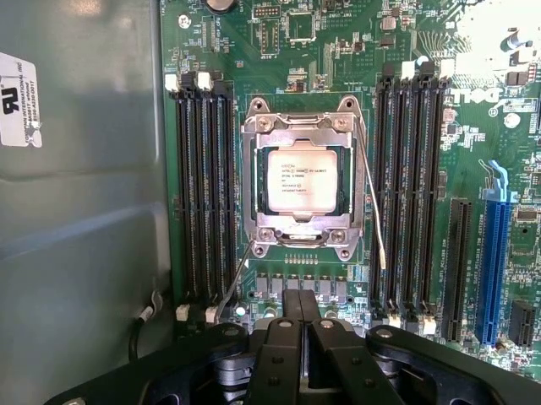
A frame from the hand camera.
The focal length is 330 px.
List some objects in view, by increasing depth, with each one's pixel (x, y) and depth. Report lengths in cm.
blue PCIe slot: [500, 202], 18.4 cm
black PCIe slot: [384, 87], 18.5 cm
black PCIe slot: [420, 98], 19.0 cm
black PCIe slot: [402, 93], 19.0 cm
green computer motherboard: [447, 92], 19.2 cm
black PCIe slot: [434, 127], 19.4 cm
black RAM slot: [460, 220], 19.5 cm
metal CPU socket bracket: [346, 127], 19.6 cm
black PCIe slot: [183, 145], 21.3 cm
black PCIe slot: [229, 232], 22.1 cm

